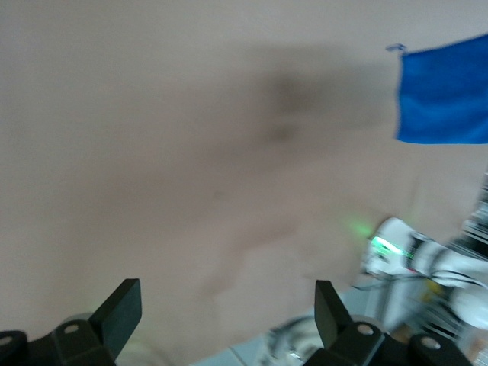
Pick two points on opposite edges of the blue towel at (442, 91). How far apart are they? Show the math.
Actual span ≈ 16.3 cm
Edge pixels: (442, 47), (442, 142)
Span in pixels = 142 − 47 = 95 px
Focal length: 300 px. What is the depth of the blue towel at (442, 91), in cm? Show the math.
Distance from the camera = focal length × actual span ÷ span in pixels = 300 × 16.3 ÷ 95 = 51.5 cm
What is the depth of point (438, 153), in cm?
108.6
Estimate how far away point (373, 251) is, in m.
1.087
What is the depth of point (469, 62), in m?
0.481
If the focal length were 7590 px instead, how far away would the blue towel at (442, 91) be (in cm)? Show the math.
Distance from the camera = focal length × actual span ÷ span in pixels = 7590 × 16.3 ÷ 95 = 1302.3 cm
